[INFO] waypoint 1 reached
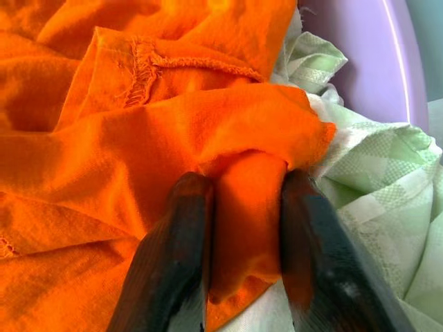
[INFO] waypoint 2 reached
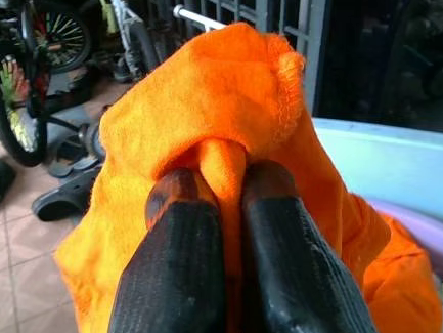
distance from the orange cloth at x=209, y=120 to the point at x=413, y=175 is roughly 36.5 cm
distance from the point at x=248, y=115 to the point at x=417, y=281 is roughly 31.1 cm
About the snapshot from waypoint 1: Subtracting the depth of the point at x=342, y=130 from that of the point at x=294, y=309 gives -3.2 cm.
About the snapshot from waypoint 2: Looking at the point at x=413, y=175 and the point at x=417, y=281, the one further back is the point at x=413, y=175.
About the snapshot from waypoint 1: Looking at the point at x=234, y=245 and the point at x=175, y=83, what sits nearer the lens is the point at x=234, y=245.
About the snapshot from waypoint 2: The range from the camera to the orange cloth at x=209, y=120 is 8.8 cm.
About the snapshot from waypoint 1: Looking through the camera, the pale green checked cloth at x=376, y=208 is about 9.2 cm away.
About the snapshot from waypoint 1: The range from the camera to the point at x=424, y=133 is 10.1 cm.
